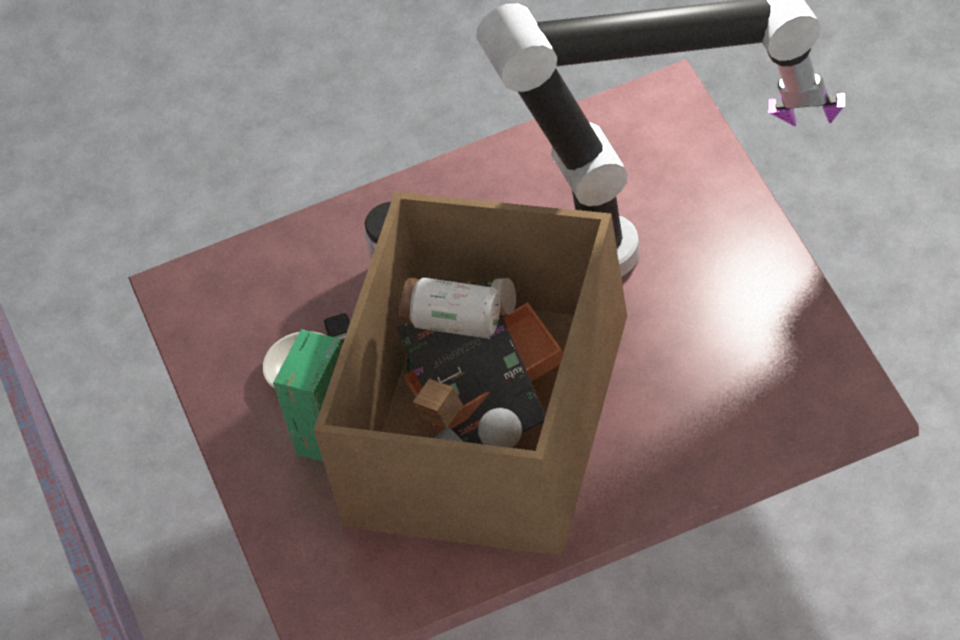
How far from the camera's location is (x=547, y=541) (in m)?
3.723

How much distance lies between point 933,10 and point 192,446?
1.580 m

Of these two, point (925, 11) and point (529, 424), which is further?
point (925, 11)

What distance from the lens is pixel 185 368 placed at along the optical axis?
4023mm

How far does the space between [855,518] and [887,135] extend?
32.15 inches

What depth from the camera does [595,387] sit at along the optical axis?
3824 mm

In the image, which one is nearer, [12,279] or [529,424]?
[529,424]

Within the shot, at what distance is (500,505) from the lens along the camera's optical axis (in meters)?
3.681

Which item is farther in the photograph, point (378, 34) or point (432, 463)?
point (378, 34)

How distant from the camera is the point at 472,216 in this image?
386.1 cm

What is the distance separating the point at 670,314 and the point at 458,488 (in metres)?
0.467

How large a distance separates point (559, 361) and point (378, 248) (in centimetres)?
28.4

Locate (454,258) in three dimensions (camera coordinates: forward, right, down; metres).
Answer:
(3.946, -0.035, -0.084)

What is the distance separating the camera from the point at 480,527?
147.08 inches

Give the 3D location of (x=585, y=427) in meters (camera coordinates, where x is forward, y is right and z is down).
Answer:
(3.792, 0.139, 0.142)

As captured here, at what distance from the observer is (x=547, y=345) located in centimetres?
386.3

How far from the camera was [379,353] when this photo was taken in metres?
3.853

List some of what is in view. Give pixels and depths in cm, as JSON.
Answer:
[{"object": "jar", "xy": [450, 307], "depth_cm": 376.2}, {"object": "cube", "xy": [437, 403], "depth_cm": 373.2}]
